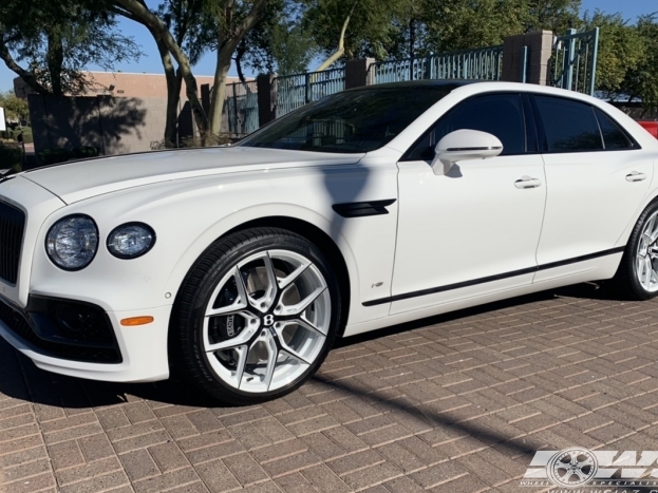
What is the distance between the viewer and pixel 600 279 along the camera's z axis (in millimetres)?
4903

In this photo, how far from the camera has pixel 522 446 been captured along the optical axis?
9.45 feet

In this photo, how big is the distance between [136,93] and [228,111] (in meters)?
41.0

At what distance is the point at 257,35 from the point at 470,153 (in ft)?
90.6

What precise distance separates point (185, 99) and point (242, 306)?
25040 mm

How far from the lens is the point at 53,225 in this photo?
290 cm

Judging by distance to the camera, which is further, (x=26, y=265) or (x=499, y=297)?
(x=499, y=297)

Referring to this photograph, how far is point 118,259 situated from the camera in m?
2.78

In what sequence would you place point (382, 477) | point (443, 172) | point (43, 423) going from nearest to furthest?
point (382, 477), point (43, 423), point (443, 172)

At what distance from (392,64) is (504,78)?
8.01 feet

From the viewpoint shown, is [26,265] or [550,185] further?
[550,185]

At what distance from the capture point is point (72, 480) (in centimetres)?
261

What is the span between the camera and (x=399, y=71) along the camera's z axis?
11.0m

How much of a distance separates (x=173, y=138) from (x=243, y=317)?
1667cm

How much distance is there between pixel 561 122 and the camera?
4531 millimetres

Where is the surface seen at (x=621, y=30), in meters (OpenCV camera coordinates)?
(16.27, -12.04, 35.49)

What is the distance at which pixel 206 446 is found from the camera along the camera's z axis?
287cm

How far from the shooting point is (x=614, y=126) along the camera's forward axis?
4.93 meters

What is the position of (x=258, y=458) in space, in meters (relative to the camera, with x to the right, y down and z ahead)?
(-0.30, 0.91, 2.77)

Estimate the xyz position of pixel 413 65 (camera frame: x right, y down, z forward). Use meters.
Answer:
(1.39, -2.98, 10.60)

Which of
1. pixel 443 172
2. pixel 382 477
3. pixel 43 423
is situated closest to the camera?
pixel 382 477

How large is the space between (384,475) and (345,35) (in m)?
23.6
